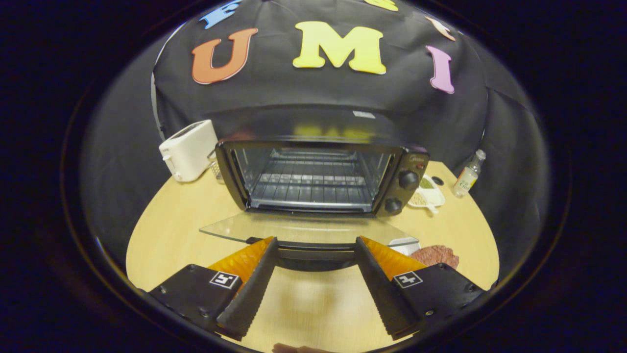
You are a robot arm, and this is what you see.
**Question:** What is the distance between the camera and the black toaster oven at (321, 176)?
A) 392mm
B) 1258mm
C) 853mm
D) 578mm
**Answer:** A)

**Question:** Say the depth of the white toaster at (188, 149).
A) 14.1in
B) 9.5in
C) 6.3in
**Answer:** A)

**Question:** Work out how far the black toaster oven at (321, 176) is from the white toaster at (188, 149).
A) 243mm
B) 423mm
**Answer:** B)

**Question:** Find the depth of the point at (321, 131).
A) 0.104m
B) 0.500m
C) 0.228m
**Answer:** C)

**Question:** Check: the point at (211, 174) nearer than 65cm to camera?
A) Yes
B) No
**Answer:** A)

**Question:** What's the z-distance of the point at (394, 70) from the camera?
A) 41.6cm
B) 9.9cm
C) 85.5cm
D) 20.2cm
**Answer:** A)

